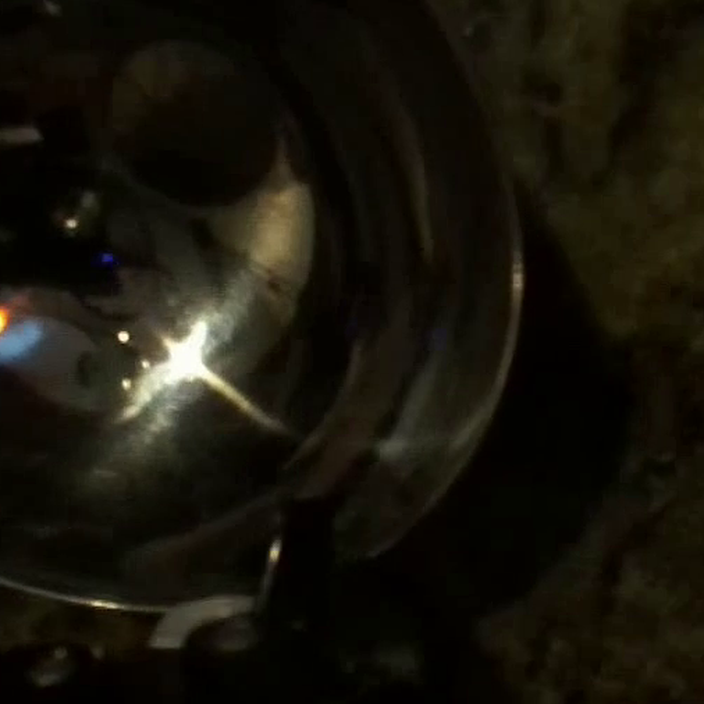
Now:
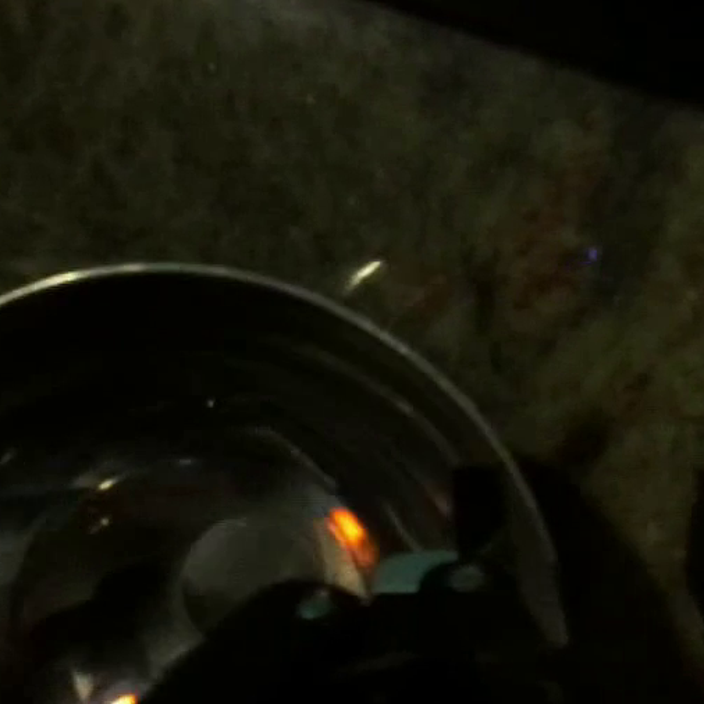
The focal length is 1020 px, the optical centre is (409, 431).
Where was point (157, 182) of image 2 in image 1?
out of view
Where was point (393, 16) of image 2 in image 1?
out of view
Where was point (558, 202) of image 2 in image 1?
out of view
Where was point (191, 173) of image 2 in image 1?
out of view
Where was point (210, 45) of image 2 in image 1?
out of view
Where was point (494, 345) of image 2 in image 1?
out of view
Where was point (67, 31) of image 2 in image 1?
out of view
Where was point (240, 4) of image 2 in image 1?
out of view
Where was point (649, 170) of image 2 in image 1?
out of view
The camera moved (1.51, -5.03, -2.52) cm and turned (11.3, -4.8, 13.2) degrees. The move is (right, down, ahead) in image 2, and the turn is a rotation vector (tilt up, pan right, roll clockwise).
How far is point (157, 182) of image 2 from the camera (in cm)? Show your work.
In image 1: out of view, so can't triangulate
Estimated depth ≈ 20.8 cm
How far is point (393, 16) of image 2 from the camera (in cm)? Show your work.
In image 1: out of view, so can't triangulate
Estimated depth ≈ 19.0 cm
